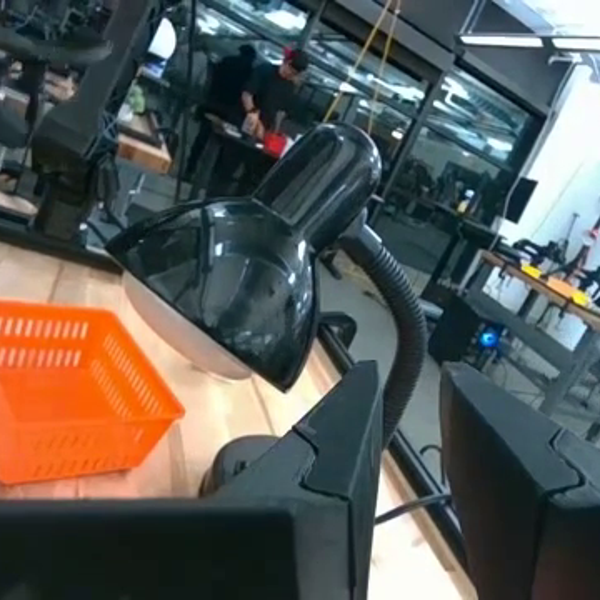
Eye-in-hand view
Compute the distance along the gripper's forward axis from the finger tips to the orange bin near column 77, row 405. (Unit: meters) A rough figure will do. Answer in a sentence.

The orange bin near column 77, row 405 is 0.26 metres ahead.

Which side of the fingers is the orange bin near column 77, row 405 on, and how far over? (Unit: meters) A rough figure will do. Tell me briefly.

Should be 0.24 metres left.

